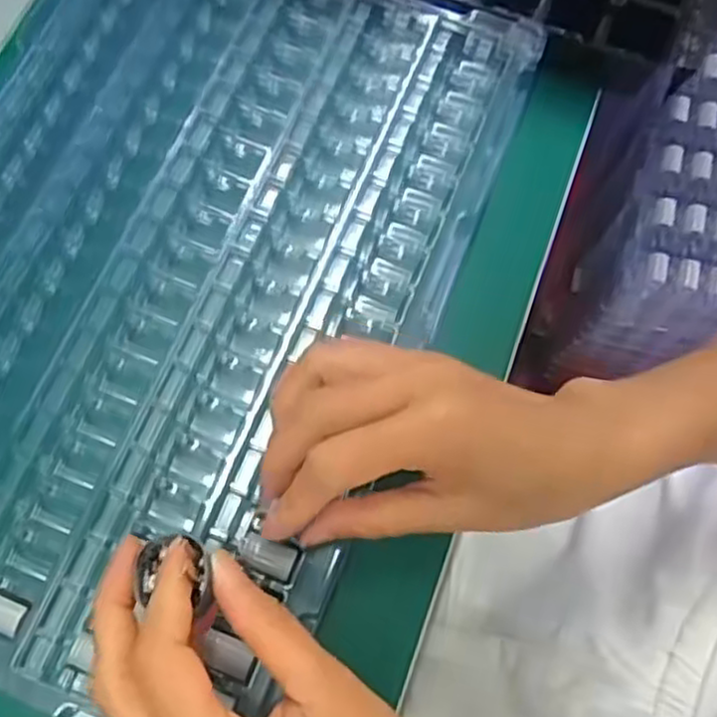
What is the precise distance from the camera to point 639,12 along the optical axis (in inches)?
15.80

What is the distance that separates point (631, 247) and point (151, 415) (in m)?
0.348

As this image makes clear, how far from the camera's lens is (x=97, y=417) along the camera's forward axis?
0.297 metres

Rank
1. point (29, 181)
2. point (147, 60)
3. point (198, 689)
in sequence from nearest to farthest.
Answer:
point (198, 689), point (29, 181), point (147, 60)

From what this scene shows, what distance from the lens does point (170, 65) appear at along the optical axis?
373mm

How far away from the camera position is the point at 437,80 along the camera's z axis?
38.7cm

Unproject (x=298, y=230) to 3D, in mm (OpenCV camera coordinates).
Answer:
(-28, -57, 342)

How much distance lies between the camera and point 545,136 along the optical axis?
430 mm

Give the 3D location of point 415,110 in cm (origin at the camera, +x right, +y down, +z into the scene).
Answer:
(2.6, -11.9, 37.8)

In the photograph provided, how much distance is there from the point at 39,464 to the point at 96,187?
133mm

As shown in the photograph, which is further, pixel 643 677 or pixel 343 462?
pixel 643 677

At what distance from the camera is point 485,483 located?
254 mm

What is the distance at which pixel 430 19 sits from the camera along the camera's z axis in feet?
1.263

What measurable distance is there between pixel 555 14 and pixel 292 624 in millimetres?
341

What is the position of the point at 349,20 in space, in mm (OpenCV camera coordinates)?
(-6, -167, 387)

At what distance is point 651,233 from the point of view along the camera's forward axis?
51.0cm

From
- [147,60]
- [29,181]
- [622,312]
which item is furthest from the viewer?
[622,312]

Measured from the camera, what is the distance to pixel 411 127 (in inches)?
14.73

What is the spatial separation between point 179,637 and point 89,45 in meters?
0.299

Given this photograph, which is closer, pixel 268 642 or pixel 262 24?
pixel 268 642

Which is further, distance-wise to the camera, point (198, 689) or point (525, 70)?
point (525, 70)

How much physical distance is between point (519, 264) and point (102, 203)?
262 millimetres

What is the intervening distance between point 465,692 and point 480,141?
0.954 ft
